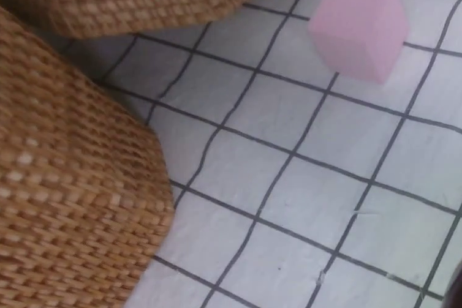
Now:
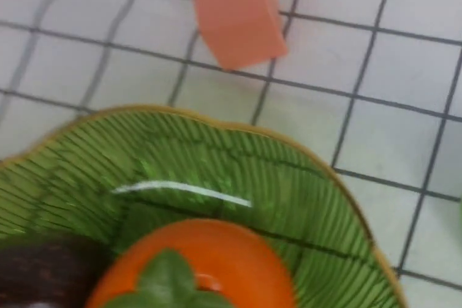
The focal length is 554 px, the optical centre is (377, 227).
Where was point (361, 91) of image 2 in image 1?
out of view
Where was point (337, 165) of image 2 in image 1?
out of view
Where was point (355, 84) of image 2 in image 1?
out of view
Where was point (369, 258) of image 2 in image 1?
out of view
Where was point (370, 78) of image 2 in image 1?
out of view
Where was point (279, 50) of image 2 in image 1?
out of view
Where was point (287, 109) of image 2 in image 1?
out of view
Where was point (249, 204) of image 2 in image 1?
out of view
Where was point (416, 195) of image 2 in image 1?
out of view
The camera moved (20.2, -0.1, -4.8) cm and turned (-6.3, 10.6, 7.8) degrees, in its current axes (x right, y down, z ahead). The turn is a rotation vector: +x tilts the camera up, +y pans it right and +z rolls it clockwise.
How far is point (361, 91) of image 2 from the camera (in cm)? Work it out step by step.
Match in image 1: out of view, so can't triangulate
Depth by eye ~ 30.2 cm
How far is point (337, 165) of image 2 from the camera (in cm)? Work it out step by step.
Match in image 1: out of view, so can't triangulate
Depth by eye ~ 29.3 cm
